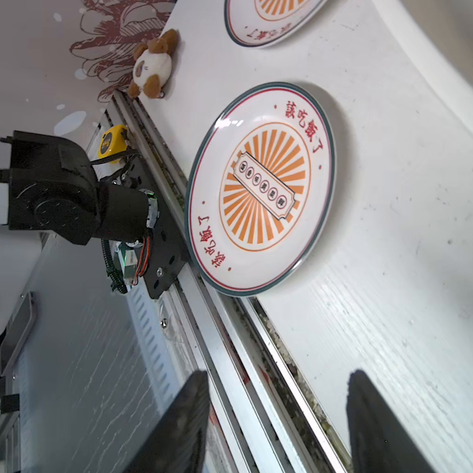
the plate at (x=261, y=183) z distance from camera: 28.4 cm
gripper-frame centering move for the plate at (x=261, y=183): Left 1.1 cm and down 2.3 cm
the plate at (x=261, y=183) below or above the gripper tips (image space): Above
